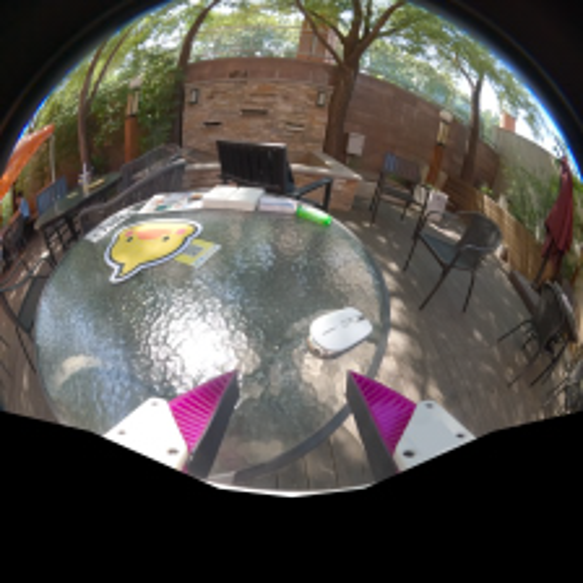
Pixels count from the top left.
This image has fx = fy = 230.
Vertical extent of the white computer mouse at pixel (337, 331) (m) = 0.019
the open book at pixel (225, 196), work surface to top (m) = 0.034
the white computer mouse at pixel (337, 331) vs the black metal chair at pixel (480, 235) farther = black metal chair
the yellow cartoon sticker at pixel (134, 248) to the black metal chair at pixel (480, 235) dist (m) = 1.947
